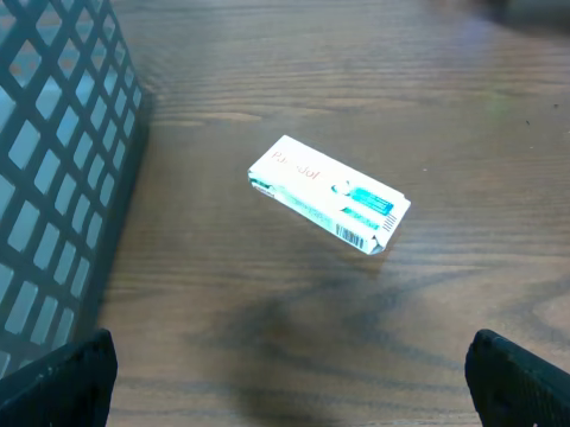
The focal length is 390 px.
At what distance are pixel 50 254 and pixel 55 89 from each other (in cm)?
9.7

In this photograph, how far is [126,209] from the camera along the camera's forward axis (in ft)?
1.15

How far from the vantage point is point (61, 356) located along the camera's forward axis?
76 millimetres

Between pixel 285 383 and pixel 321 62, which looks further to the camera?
pixel 321 62

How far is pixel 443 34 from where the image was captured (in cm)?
44.1

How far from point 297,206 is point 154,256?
0.414 feet

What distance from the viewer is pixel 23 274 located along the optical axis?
0.20 metres

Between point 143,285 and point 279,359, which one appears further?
point 143,285

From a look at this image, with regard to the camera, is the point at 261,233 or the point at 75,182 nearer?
the point at 75,182

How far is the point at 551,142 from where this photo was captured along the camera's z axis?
0.35 meters

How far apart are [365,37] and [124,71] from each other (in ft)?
0.91

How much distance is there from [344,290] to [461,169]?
156 millimetres

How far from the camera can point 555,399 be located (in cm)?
6.4

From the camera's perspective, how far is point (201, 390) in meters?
0.27

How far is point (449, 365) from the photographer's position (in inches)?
10.14

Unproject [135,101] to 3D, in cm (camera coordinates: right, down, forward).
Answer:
(-13.4, -10.1, 35.0)

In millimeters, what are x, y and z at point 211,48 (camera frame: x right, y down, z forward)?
(-89, -202, 470)
